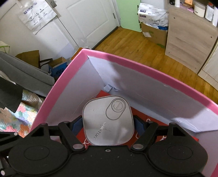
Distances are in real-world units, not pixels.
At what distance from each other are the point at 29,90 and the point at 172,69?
4.404 feet

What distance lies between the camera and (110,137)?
0.112m

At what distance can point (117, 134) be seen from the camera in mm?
112

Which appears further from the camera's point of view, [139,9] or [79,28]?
[79,28]

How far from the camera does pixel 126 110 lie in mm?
122

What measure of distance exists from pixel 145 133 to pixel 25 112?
0.930m

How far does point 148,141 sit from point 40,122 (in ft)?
0.360

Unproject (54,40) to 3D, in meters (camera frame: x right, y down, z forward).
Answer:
(-0.550, -0.556, 0.830)

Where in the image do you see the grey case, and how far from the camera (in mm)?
(108, 120), 120 mm

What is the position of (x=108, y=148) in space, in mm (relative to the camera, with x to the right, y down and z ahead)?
(0, 34, 57)

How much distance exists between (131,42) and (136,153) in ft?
4.472

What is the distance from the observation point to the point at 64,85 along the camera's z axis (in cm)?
10.7

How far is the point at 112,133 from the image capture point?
11.3 centimetres

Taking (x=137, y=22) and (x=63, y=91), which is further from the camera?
(x=137, y=22)

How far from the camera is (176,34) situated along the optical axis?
656 mm

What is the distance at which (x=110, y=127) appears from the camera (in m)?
0.116

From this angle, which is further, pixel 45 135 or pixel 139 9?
pixel 139 9

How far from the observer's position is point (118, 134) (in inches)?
4.39
